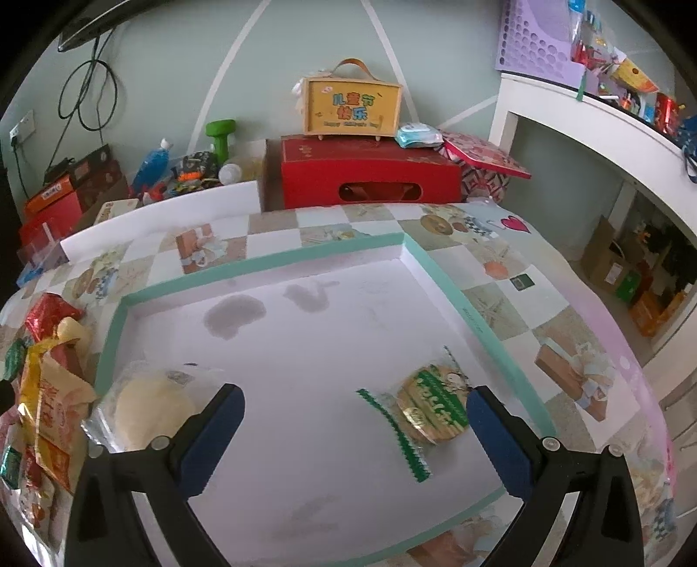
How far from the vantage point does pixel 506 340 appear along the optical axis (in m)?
0.208

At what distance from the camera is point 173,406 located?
0.115 m

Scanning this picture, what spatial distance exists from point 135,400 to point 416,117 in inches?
30.21

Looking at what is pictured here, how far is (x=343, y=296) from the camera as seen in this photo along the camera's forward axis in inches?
9.28

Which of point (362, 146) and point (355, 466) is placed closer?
point (355, 466)

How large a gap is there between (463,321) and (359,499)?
0.153m

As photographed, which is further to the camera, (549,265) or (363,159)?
(363,159)

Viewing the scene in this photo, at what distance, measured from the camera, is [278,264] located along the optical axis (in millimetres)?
234

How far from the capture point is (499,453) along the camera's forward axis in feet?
0.234

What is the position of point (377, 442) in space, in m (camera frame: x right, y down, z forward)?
(0.015, 0.084, 0.152)

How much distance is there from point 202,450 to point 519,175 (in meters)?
0.659

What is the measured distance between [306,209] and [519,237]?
0.303 m

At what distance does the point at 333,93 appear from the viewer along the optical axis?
1.342 ft

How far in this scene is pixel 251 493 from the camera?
12.3 centimetres

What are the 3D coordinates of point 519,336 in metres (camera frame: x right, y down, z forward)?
(0.151, 0.026, 0.209)

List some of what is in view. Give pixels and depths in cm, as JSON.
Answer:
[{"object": "green-and-gold wrapped biscuit", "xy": [429, 406], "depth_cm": 14.4}, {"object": "red carton", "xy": [370, 175], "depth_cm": 41.3}, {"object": "mint-rimmed tray", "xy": [462, 297], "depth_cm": 20.4}, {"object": "yellow handled case", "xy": [353, 109], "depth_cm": 44.6}]

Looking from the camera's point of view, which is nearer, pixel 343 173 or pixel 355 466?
pixel 355 466

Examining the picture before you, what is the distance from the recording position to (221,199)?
32.5 cm
